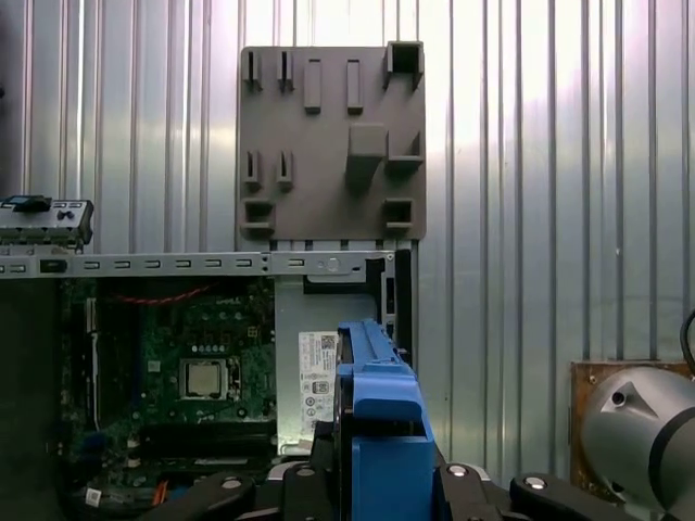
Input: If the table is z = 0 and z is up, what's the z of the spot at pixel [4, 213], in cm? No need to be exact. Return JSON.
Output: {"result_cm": 13}
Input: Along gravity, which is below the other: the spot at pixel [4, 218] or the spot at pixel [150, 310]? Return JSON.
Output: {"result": "spot at pixel [150, 310]"}
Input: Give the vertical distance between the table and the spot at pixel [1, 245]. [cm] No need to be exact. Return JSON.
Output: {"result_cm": 12}
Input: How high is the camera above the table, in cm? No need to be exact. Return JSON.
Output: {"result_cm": 48}
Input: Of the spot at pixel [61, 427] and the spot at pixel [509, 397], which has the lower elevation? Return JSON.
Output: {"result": "spot at pixel [509, 397]"}
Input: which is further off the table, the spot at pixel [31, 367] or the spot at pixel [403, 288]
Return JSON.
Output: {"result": "spot at pixel [403, 288]"}
